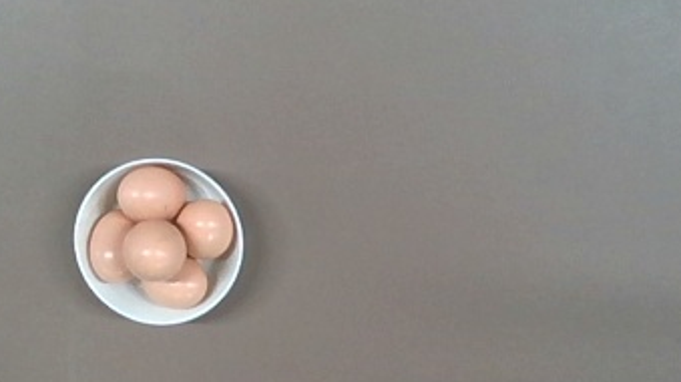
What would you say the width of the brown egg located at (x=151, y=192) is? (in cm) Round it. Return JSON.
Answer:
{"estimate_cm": 5}
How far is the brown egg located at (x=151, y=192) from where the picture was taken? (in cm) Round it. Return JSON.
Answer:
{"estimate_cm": 53}
